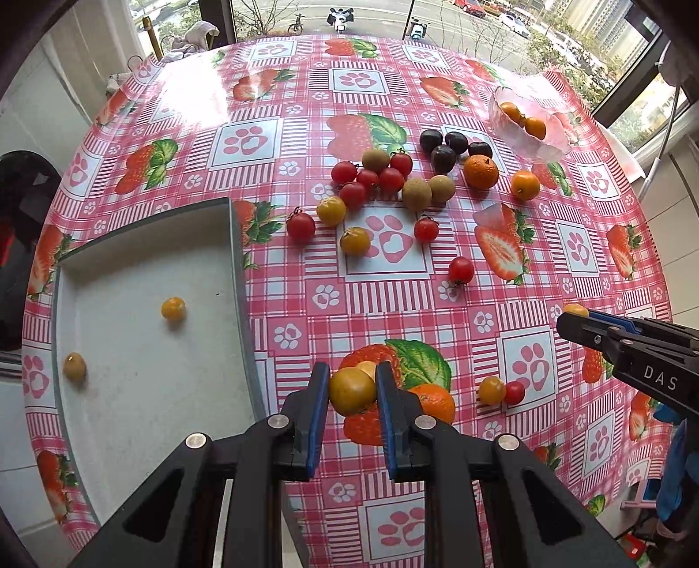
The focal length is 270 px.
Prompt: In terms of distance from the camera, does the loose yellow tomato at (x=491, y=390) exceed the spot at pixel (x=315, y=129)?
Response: no

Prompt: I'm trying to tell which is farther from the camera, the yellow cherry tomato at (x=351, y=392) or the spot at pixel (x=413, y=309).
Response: the spot at pixel (x=413, y=309)

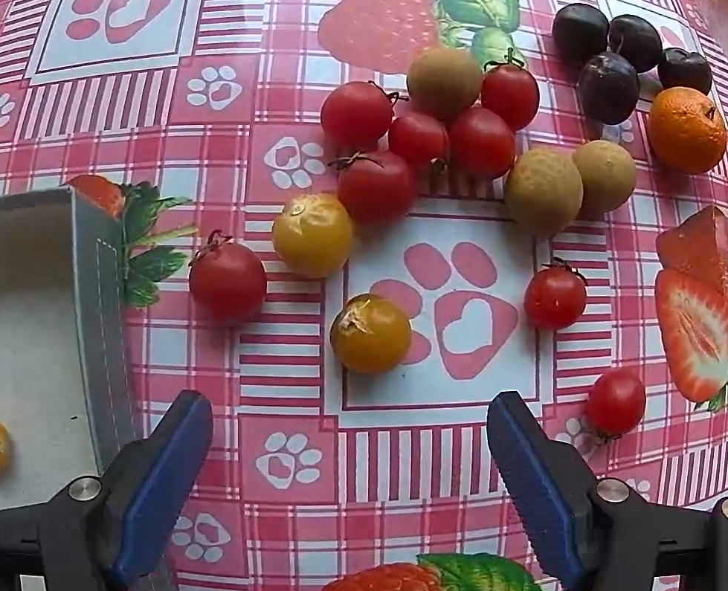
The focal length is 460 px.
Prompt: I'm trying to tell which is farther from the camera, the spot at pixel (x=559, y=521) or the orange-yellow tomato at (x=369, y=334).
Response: the orange-yellow tomato at (x=369, y=334)

